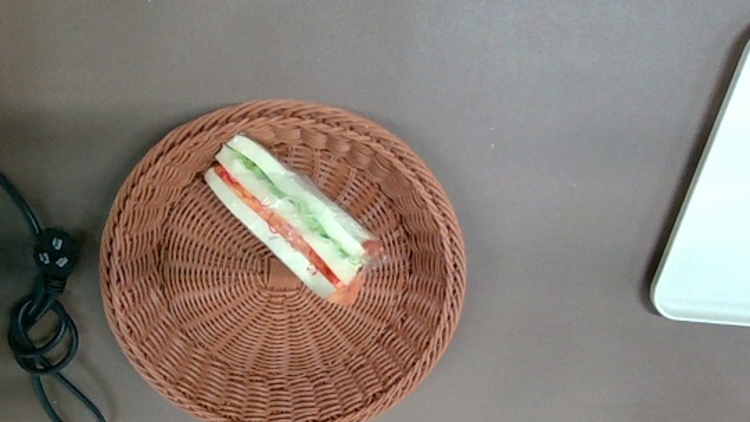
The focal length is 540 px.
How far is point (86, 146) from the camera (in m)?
0.438
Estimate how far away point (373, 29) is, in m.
0.410
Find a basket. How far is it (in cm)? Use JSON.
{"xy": [212, 319], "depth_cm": 48.7}
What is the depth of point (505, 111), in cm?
43.7
